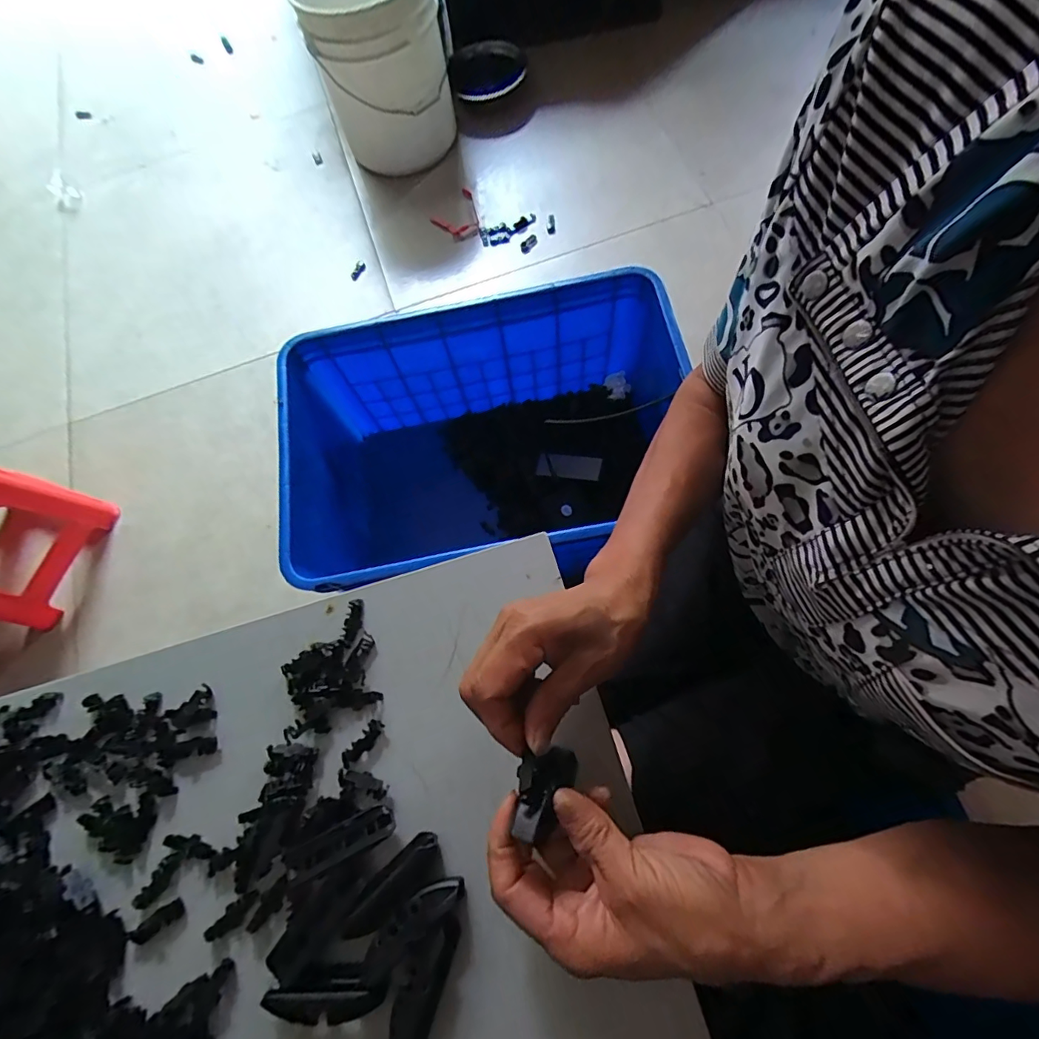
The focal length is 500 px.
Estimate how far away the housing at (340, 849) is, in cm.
31.6
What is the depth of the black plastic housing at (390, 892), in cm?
30.7
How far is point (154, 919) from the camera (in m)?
0.316
